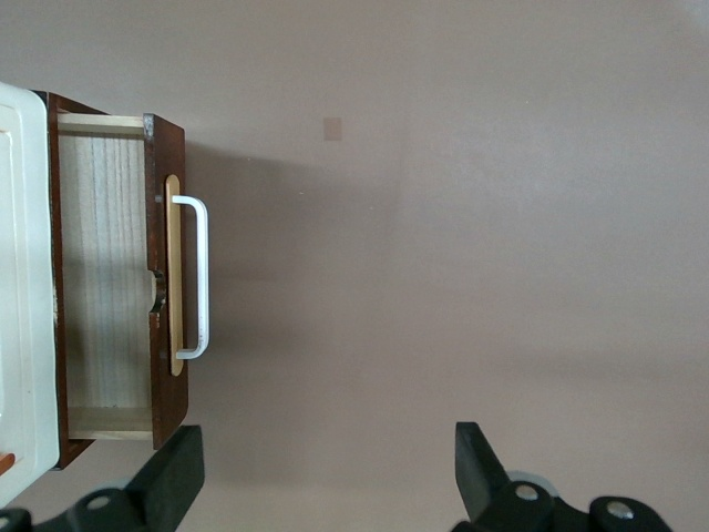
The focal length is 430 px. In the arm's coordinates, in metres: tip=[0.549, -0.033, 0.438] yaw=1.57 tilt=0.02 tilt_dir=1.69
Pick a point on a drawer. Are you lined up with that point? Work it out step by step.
Drawer: pixel (105, 278)
Going straight down, the gripper lands at: (339, 259)
Gap right in the picture: about -0.235 m
Gap up in the picture: about 0.004 m
Picture right, in the arm's axes = (cos(yaw), sin(yaw)) = (cos(1.57), sin(1.57)) = (0.001, 1.000)
Picture up, in the arm's axes = (-sin(yaw), cos(yaw)) = (-1.000, 0.001)
Move = gap right * picture right + gap up * picture up = -0.235 * (0.001, 1.000) + 0.004 * (-1.000, 0.001) = (-0.004, -0.235) m
New position = tip + move = (0.549, -0.033) + (-0.004, -0.235) = (0.545, -0.268) m
Length of the move = sqrt((-0.004)^2 + (-0.235)^2) = 0.235 m
Lined up (within 0.02 m)? 0.235 >= 0.02, so no
